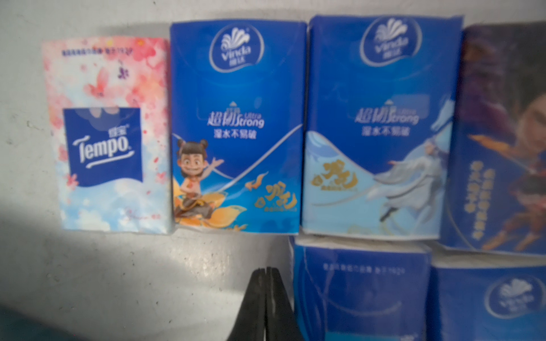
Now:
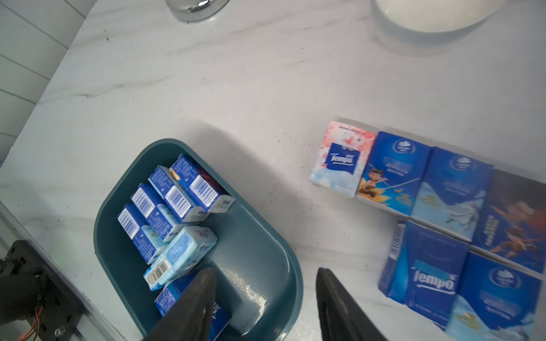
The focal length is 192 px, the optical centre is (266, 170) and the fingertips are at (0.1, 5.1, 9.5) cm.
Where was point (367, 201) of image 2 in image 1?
[205, 232]
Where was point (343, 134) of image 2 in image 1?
[79, 74]
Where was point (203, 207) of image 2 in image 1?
out of view
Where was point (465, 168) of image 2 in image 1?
[397, 54]
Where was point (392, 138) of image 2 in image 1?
[201, 34]
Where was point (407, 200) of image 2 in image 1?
[283, 197]
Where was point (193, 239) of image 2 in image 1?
out of view
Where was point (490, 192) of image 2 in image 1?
[465, 99]
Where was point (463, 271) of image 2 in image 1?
[428, 315]
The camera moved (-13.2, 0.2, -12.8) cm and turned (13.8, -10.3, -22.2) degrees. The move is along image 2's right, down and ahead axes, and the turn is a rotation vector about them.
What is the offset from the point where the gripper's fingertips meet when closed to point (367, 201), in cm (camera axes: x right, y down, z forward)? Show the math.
Same point in image 1: (205, 232)
Lens distortion: small
Corrected for the turn = (205, 232) rotated by (-13.8, 10.3, 22.2) degrees = (208, 259)
Shift in x = 208 - 367 = -159 px
Pixels from centre = 208 - 266 = -58 px
Depth = (focal length × move right - pixels from centre × move ahead) / shift = (192 × (-13.2) - (-58) × (-12.8)) / (-159) = (-2534.4 - 742.4) / (-159) = -3276.8 / (-159) = 20.6 cm
Right of the camera ≈ 10.9 cm
Down from the camera ≈ 3.1 cm
Offset = (right, down, depth) - fingertips = (10.9, 3.1, 20.6) - (0.1, 5.1, 9.5) = (10.8, -2.0, 11.1) cm
Between the fingers? no
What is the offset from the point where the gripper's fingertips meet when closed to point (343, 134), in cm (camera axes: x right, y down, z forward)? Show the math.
Same point in image 1: (79, 74)
Lens distortion: small
Corrected for the turn = (79, 74) rotated by (-13.8, 10.3, 22.2) degrees = (181, 90)
Shift in x = 181 - 343 = -162 px
Pixels from centre = 181 - 266 = -85 px
Depth = (focal length × move right - pixels from centre × move ahead) / shift = (192 × (-13.2) - (-85) × (-12.8)) / (-162) = (-2534.4 - 1088) / (-162) = -3622.4 / (-162) = 22.4 cm
Right of the camera ≈ 8.9 cm
Down from the camera ≈ -3.9 cm
Offset = (right, down, depth) - fingertips = (8.9, -3.9, 22.4) - (0.1, 5.1, 9.5) = (8.8, -9.0, 12.9) cm
Between the fingers? no
